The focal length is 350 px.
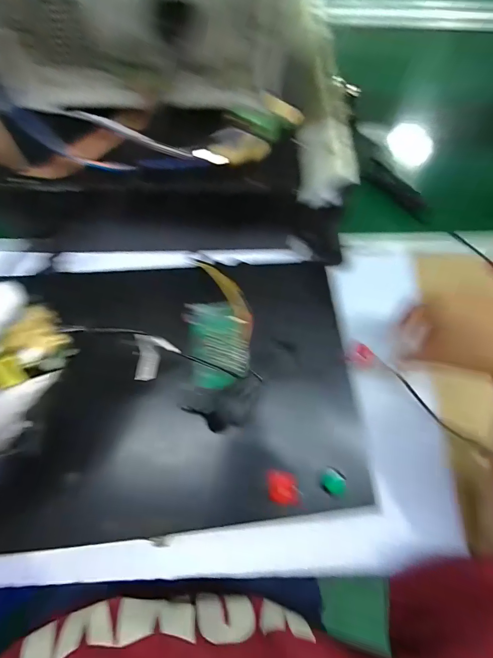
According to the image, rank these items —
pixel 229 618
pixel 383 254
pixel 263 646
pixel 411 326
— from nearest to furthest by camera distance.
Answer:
pixel 263 646 → pixel 229 618 → pixel 411 326 → pixel 383 254

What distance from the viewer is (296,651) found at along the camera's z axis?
242 millimetres

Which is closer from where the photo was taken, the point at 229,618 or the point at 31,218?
the point at 229,618

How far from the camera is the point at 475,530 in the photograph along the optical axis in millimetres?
309

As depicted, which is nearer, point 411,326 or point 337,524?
point 337,524

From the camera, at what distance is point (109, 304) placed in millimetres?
450

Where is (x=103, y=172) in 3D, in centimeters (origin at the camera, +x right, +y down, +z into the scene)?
(-12.2, -13.3, 30.0)

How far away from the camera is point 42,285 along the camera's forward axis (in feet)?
1.31

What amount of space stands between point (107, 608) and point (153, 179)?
343 mm

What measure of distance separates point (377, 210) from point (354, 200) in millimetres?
38

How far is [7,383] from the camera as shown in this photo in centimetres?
18.0

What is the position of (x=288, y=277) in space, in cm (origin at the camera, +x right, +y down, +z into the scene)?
(4.4, -5.4, 37.2)

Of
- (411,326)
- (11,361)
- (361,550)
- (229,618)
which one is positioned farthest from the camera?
(411,326)

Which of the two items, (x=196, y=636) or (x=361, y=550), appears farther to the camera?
(x=361, y=550)

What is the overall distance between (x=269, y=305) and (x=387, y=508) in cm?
22.2

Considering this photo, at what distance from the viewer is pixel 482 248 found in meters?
0.47

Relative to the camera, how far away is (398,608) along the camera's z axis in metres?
0.29

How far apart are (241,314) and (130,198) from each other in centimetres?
15.1

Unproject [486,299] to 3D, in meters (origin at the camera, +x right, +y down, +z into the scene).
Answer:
(0.219, -0.027, 0.322)

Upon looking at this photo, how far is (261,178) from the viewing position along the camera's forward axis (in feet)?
1.18

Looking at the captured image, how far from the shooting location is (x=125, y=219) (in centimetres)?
35.9

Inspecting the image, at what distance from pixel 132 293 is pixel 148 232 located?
0.333 feet

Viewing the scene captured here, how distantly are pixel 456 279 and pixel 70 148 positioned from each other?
0.39m
